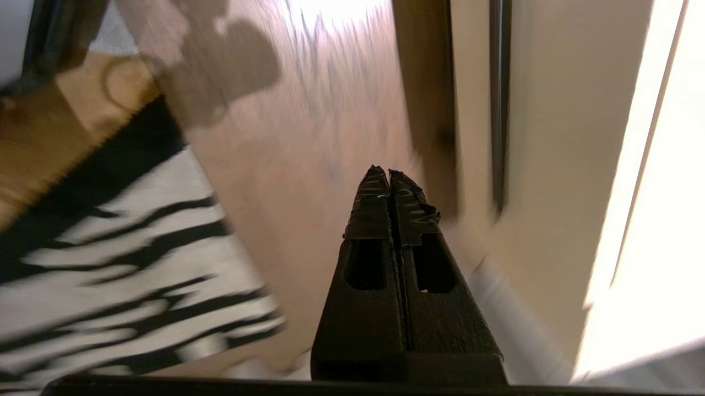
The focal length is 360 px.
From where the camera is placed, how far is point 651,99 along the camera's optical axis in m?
0.235

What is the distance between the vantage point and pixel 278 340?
87.6cm

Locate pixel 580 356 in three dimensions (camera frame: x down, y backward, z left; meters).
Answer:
(0.182, -0.406, -0.263)

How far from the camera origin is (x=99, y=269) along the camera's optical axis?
680 millimetres

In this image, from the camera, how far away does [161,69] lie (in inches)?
21.38

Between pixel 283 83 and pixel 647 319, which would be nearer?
pixel 647 319

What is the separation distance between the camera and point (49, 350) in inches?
29.54

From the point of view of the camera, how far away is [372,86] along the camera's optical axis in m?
0.617

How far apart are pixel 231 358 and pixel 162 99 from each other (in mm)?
638

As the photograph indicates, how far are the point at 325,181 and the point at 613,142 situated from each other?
19.53 inches

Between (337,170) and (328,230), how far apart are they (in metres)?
0.136

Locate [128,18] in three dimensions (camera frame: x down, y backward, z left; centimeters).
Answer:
(-26.3, -50.4, 32.8)

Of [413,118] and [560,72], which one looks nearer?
[560,72]

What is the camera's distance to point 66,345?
2.470 ft

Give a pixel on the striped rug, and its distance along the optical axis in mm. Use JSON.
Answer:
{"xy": [126, 286], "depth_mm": 710}

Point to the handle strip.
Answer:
(498, 109)

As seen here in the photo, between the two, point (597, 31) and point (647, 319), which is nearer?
point (597, 31)

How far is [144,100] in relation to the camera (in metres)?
0.558

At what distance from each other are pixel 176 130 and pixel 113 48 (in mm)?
142
